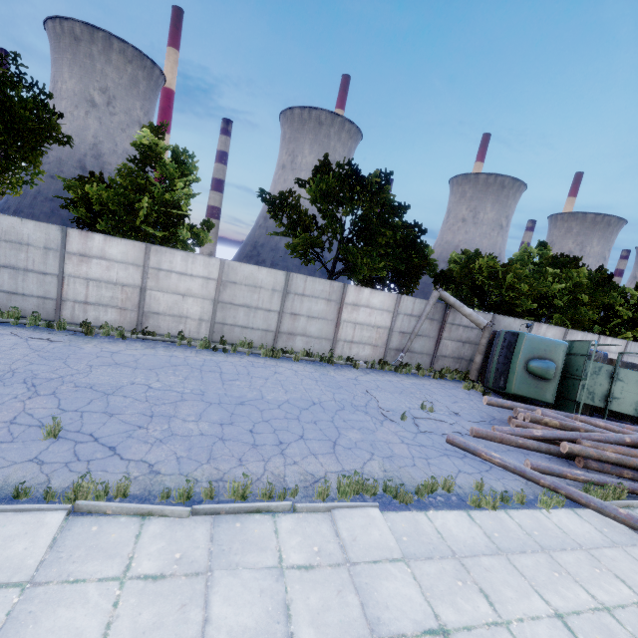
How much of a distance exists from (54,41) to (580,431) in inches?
4312

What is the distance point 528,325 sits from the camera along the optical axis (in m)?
14.2

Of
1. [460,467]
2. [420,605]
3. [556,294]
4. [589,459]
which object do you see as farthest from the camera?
[556,294]

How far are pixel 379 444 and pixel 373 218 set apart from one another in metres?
11.9

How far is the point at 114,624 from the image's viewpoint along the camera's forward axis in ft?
11.5

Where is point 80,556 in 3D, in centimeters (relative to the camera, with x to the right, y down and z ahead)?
(-308, 306, 411)

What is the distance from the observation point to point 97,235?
1241cm

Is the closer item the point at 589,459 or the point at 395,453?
the point at 395,453

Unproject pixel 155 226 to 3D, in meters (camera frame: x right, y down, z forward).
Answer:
(-7.69, -4.32, 14.96)

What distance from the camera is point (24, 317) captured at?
12359 millimetres

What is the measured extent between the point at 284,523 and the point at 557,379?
536 inches

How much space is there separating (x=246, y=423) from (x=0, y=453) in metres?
4.53

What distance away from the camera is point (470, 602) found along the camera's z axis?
4.61m

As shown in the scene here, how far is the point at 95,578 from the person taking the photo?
3896mm

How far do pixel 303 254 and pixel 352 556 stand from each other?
51.8 ft

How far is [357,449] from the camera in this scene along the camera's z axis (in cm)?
806

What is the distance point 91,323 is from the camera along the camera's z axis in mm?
12891

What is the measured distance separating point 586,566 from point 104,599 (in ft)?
25.3

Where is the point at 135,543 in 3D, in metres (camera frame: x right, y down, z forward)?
(-2.56, 3.12, 4.43)

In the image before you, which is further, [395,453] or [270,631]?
[395,453]

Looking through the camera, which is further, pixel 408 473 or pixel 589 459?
pixel 589 459

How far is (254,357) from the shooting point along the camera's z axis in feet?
44.3

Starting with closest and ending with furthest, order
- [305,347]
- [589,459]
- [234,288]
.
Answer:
[589,459], [234,288], [305,347]
